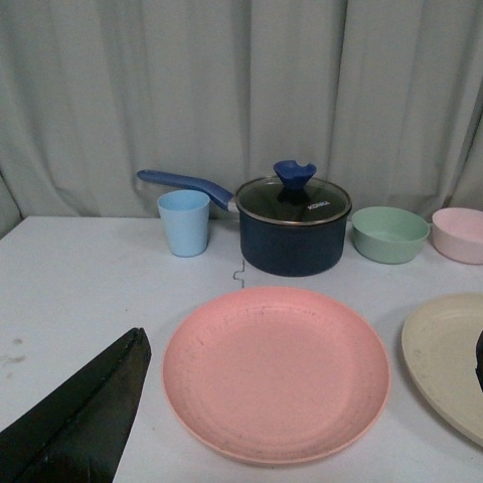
Input: Is the strip of image to the left of the beige plate at column 441, row 332 wider than the strip to its right? Return JSON.
Output: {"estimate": "yes"}
Input: Suppose someone pokes the beige plate at column 441, row 332 so it slides left in the picture; does it go away from the centre or toward the centre of the frame? Return JSON.
Output: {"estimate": "toward the centre"}
